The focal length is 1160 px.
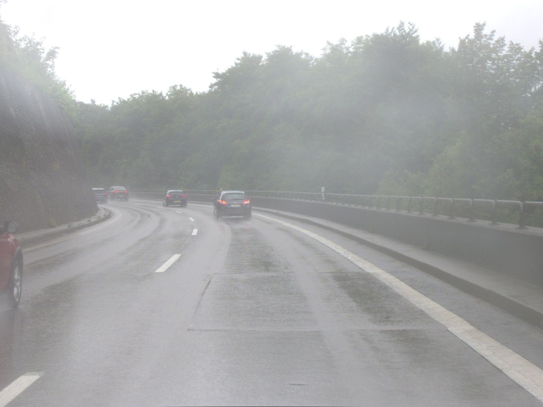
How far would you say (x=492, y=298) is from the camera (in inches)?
598

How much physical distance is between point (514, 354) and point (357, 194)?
206 feet

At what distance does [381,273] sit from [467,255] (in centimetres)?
181

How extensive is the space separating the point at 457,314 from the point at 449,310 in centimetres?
49

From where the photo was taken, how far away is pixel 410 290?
1713cm

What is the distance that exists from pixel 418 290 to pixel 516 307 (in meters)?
3.29

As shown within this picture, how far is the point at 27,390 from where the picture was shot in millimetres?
8745

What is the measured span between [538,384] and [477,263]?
38.4 ft

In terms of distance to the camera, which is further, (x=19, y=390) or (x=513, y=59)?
(x=513, y=59)

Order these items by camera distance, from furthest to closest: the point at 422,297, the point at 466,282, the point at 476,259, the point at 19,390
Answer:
the point at 476,259, the point at 466,282, the point at 422,297, the point at 19,390

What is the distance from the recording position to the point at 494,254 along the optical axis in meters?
19.1

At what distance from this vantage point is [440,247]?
24.4 metres

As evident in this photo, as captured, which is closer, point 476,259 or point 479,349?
point 479,349

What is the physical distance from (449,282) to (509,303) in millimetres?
3876

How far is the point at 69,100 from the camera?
2535 inches

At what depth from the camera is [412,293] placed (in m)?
16.6

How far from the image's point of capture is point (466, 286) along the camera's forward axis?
17.4m

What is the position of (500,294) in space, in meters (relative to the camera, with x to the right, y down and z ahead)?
(2.97, 1.18, 15.13)

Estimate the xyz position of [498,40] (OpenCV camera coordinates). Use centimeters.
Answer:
(869, -618, 4459)

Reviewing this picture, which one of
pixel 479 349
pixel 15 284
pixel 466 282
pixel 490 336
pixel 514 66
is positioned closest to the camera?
pixel 479 349

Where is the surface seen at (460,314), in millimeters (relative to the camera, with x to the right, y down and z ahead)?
(2234, 1311, 13831)

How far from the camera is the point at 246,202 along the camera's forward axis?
5783 centimetres

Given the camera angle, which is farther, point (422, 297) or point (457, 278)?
point (457, 278)
